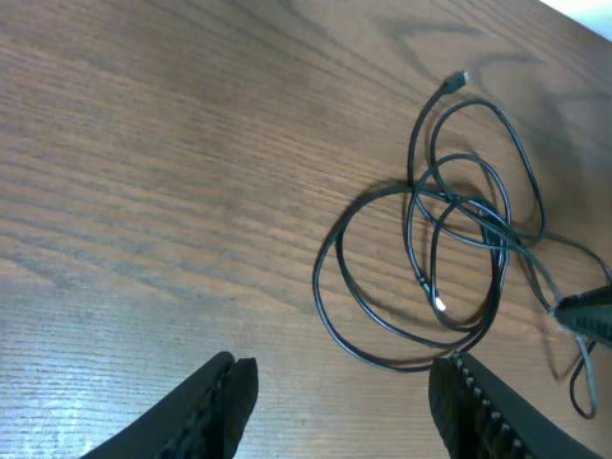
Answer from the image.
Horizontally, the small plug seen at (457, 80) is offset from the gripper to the right.
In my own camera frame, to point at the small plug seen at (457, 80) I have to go up.
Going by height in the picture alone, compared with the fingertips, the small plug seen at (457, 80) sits higher.
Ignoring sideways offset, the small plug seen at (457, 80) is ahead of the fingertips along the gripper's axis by 33.7 cm.
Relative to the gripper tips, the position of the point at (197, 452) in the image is lower.
